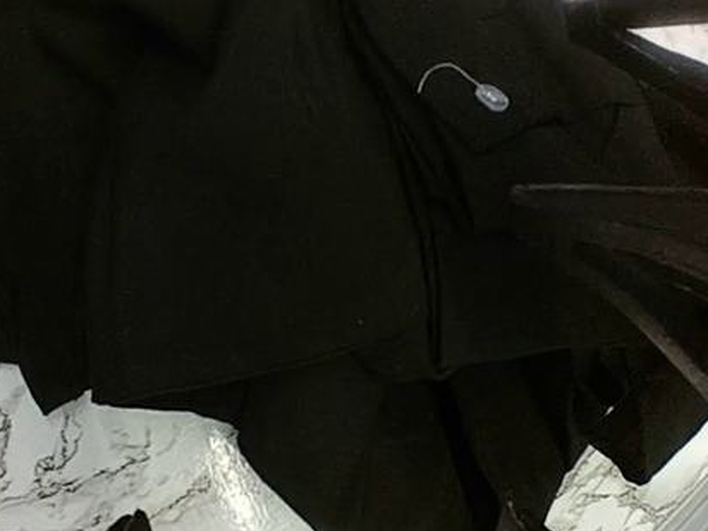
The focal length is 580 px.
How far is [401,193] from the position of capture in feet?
0.539

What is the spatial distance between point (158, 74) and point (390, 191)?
0.269 ft

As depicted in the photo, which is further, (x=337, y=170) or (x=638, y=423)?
(x=638, y=423)

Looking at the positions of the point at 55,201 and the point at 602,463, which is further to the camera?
the point at 602,463

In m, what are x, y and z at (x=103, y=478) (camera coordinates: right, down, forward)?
(-0.094, 0.082, 0.196)

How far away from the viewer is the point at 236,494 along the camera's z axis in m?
0.217

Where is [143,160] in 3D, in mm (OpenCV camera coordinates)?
(-60, -30, 156)

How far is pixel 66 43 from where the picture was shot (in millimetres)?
171

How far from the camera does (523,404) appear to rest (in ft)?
0.840

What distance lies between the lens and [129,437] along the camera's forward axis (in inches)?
7.95

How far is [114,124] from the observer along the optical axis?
168 mm

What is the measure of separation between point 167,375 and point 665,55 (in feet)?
0.577

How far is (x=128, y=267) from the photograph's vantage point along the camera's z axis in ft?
0.503

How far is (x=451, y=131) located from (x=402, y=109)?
0.62 inches

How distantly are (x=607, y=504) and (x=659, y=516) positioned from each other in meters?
0.060

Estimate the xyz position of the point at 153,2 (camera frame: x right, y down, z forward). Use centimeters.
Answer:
(-6.3, -8.4, 16.4)

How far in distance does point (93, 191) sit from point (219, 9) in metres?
0.069

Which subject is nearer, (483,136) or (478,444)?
(483,136)

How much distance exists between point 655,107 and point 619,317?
0.108 metres

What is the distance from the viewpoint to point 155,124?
15.6 centimetres

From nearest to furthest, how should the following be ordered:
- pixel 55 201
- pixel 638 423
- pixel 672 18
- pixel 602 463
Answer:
1. pixel 672 18
2. pixel 55 201
3. pixel 638 423
4. pixel 602 463

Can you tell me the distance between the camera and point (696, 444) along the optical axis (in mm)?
340

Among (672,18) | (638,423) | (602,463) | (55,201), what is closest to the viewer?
(672,18)
